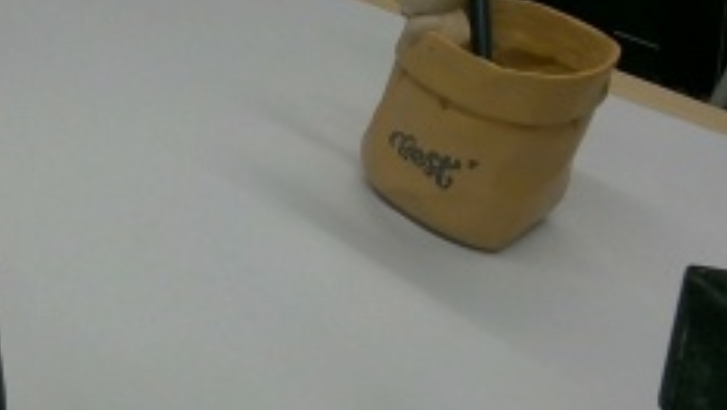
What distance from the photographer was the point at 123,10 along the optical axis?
429mm

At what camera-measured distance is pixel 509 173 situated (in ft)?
0.836

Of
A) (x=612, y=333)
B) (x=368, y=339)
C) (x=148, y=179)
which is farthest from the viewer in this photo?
(x=148, y=179)

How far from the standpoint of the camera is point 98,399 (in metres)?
0.189

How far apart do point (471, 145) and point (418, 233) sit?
0.046 meters

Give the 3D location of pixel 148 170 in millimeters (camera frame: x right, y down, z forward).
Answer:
(-94, -15, 288)

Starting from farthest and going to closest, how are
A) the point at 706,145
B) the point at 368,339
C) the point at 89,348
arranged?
the point at 706,145 → the point at 368,339 → the point at 89,348

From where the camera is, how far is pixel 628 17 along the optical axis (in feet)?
6.586

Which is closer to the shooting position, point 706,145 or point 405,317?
point 405,317

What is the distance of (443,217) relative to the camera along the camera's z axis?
0.273m

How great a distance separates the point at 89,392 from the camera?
0.623ft

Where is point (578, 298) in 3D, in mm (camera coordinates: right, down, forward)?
(78, 35, 261)

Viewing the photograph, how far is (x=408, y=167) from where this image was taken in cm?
27.2

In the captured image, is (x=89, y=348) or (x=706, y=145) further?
(x=706, y=145)

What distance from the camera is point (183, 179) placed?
0.286m

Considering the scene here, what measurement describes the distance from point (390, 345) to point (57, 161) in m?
0.166

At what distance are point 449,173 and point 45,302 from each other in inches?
5.98

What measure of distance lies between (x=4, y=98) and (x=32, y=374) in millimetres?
184

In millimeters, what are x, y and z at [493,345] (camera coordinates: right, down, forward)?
(43, 48, 235)

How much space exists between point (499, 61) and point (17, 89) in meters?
0.234

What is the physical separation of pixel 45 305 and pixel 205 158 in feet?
0.357

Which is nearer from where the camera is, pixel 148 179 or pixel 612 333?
pixel 612 333

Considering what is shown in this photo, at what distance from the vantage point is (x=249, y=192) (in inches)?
11.27
